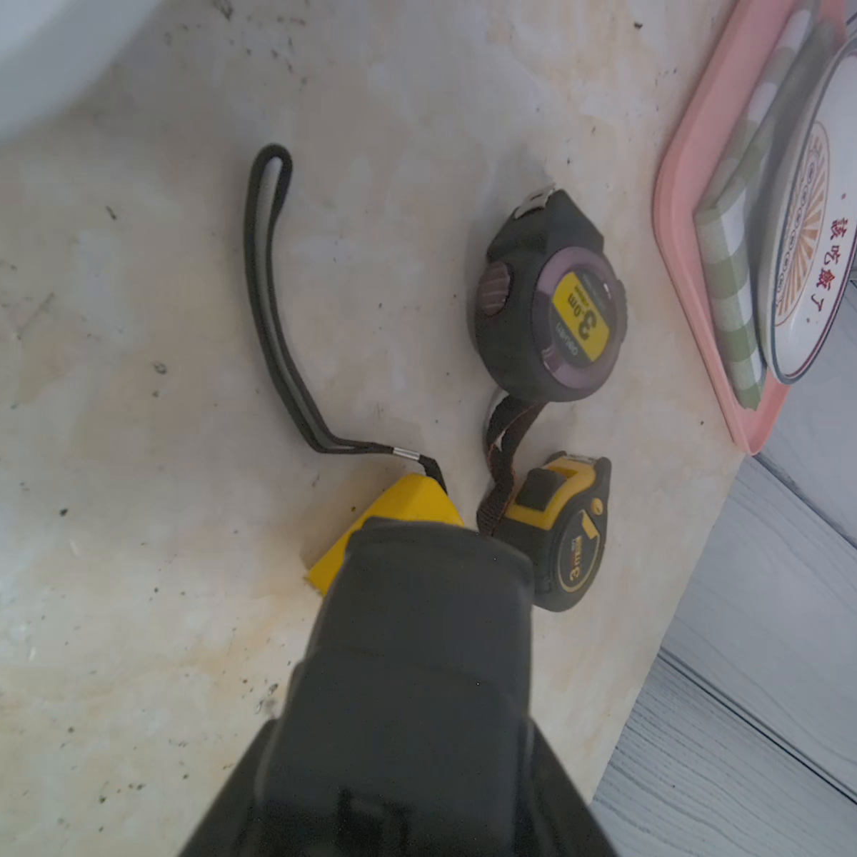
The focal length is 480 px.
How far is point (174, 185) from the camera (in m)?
0.12
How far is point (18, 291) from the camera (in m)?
0.11
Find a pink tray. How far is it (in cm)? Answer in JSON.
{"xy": [723, 102], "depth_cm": 26.4}
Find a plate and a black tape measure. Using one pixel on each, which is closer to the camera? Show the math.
Plate: pixel (818, 203), depth ≈ 32.5 cm
Black tape measure: pixel (552, 293), depth ≈ 16.9 cm
Compare the depths: 16.9 < 32.5
Answer: black tape measure
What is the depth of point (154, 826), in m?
0.16
